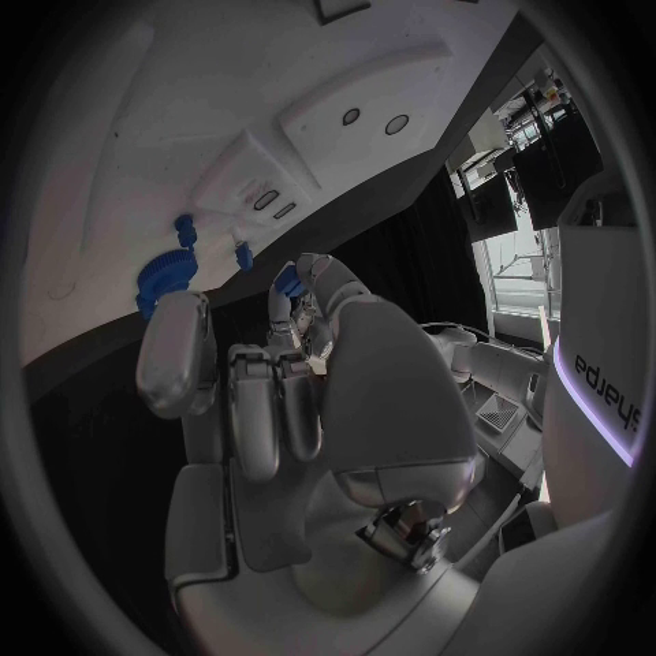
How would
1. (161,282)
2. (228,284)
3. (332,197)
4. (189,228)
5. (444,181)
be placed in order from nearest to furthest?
1. (189,228)
2. (161,282)
3. (332,197)
4. (228,284)
5. (444,181)

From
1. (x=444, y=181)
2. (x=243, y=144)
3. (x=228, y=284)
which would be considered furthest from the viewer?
(x=444, y=181)

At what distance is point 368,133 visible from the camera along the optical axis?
10.7cm

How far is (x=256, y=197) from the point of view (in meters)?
0.124

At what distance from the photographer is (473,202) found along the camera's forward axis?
103.0 centimetres

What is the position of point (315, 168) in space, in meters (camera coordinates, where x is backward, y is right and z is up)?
(-0.129, -0.007, 0.105)

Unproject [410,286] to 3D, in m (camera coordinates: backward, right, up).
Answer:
(-1.267, 0.652, 0.248)

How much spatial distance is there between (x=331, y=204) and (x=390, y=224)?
46.52 inches

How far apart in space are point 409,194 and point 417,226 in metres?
1.001

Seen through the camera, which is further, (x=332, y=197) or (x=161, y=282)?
(x=332, y=197)

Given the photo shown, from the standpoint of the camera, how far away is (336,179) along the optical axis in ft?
0.551

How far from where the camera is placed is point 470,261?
1126 mm

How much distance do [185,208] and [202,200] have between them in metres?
0.018

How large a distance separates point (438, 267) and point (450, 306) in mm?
267

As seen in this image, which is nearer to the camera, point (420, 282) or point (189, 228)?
point (189, 228)

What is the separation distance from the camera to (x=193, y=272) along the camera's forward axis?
0.502 feet

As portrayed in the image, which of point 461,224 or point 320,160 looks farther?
point 461,224

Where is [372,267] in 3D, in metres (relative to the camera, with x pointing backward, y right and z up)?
(-1.234, 0.343, 0.341)

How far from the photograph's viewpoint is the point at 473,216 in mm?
1065

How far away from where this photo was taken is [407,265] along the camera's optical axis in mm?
1242

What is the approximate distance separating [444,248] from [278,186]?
1.476 m

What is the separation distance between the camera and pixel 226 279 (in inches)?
11.47

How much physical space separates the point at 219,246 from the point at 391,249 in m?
1.311
